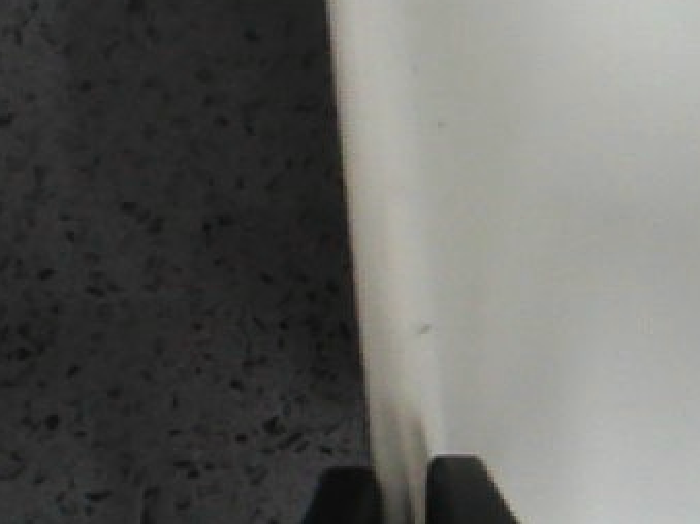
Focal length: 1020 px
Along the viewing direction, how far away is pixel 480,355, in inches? About 6 inches
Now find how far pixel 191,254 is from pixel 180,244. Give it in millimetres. About 2 millimetres
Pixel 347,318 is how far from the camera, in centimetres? About 15 centimetres
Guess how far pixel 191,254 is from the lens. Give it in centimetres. About 15 centimetres
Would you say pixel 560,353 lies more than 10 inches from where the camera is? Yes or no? No
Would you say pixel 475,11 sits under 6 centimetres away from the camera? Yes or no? No
